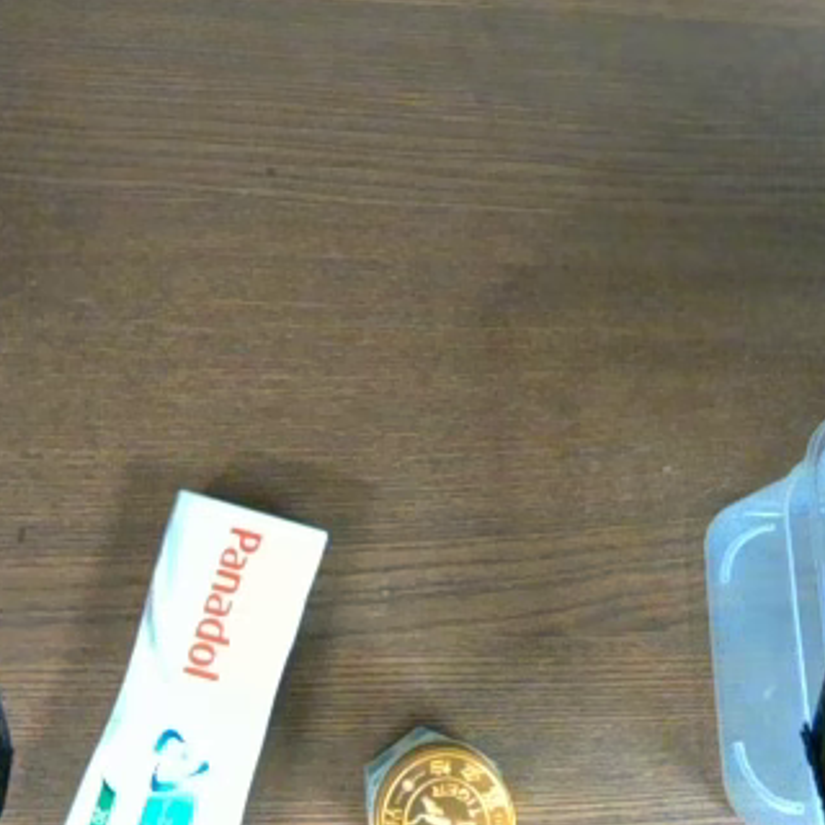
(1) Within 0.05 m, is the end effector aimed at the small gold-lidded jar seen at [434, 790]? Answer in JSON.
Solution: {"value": false}
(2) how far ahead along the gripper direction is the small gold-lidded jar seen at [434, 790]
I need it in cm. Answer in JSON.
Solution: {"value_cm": 8.9}
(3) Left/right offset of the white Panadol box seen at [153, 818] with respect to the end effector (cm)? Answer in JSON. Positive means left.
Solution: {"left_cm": 7.5}
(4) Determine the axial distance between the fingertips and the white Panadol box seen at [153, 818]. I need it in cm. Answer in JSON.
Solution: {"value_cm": 9.1}
